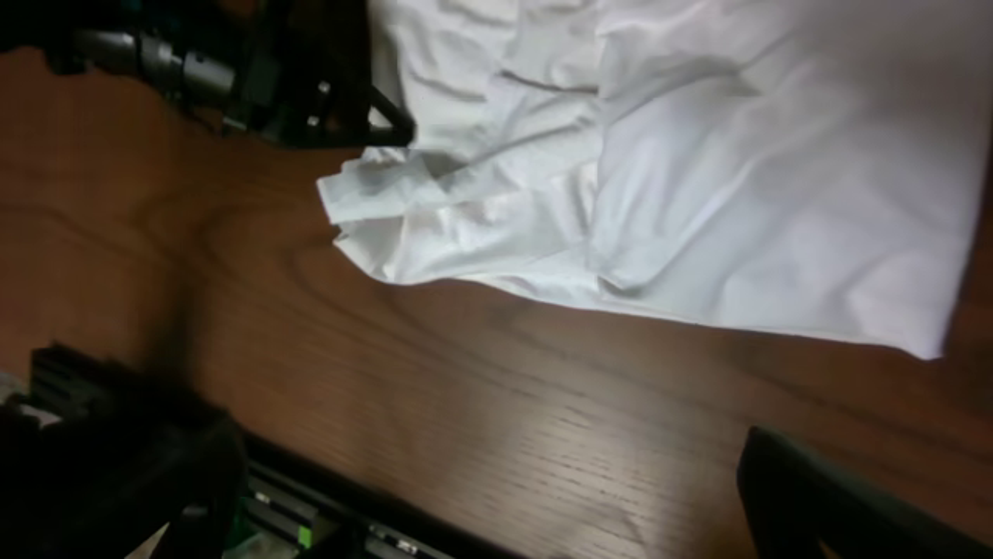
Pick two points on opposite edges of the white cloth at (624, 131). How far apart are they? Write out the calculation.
True size ≈ 30.4 cm
Edges: (402, 100), (983, 183)
Apparent size = √((983 − 402)² + (183 − 100)²) = 587 px
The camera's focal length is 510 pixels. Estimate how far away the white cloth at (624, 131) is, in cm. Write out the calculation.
Distance from the camera = focal length × true size / apparent size = 510 × 30.4 / 587 = 26.4 cm
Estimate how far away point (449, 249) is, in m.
0.324
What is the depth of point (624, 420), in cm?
29.6
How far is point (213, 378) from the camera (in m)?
0.453
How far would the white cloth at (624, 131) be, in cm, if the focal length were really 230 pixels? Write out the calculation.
Distance from the camera = focal length × true size / apparent size = 230 × 30.4 / 587 = 11.9 cm
